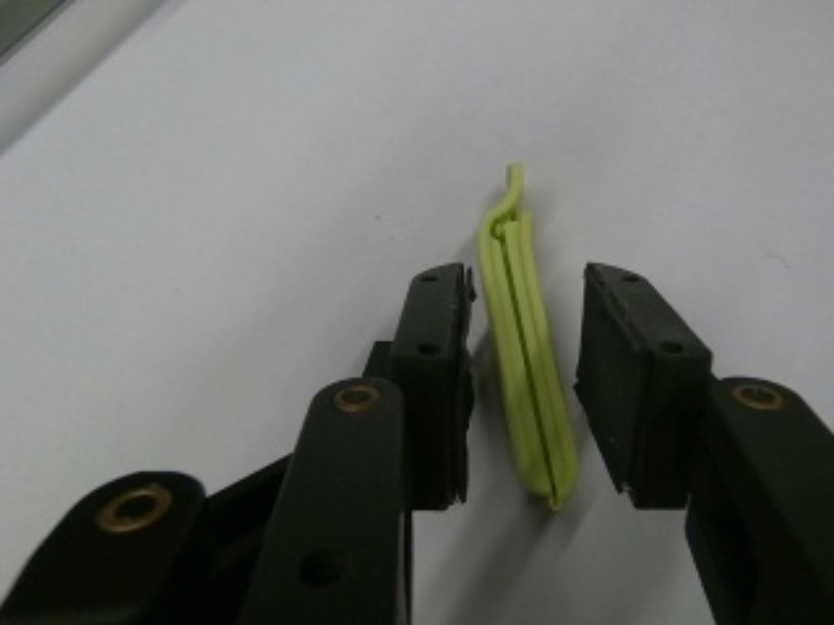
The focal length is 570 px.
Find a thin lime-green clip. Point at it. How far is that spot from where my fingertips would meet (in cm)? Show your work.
Where the fingertips would meet: pixel (538, 322), depth: about 11.2 cm
Thin lime-green clip: pixel (538, 423), depth: about 9.7 cm
Forward = object depth - fingertip depth = 9.7 - 11.2 = -1.5 cm
Right of the fingertips: about -0.1 cm
Down from the fingertips: about 1.7 cm
Distance = sqrt(forward^2 + right^2 + down^2) = sqrt((-1.5)^2 + (-0.1)^2 + 1.7^2) = 2.3 cm
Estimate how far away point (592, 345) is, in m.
0.092
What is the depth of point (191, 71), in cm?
13.9
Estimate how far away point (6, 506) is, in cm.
10.7
